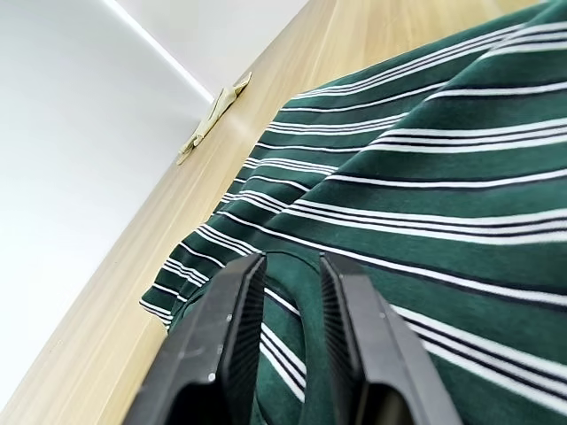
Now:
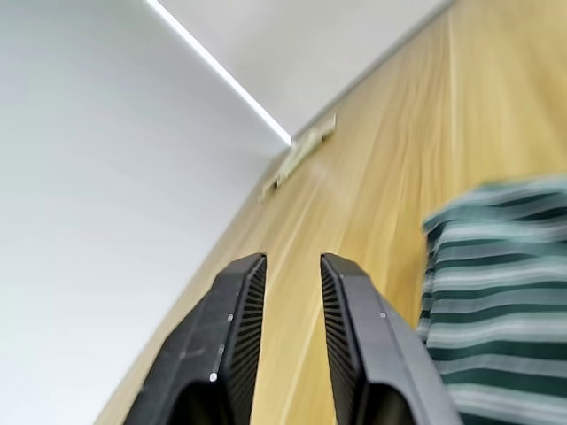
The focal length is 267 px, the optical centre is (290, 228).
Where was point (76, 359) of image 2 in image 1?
out of view
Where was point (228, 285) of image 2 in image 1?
on the gripper
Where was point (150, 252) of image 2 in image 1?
[8, 197]
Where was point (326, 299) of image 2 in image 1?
on the gripper
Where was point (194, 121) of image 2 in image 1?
[59, 48]
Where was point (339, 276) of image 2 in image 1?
on the gripper
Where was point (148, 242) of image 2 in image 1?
[5, 185]
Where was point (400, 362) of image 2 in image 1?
on the gripper
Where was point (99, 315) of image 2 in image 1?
out of view
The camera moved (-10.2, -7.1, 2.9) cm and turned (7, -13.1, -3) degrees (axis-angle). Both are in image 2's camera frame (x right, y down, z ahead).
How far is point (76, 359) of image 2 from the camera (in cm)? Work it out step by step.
In image 1: out of view, so can't triangulate
Estimated depth: about 47.3 cm
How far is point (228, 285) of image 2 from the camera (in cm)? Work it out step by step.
In image 1: it moves with the camera, so can't triangulate
Estimated depth: about 7.2 cm
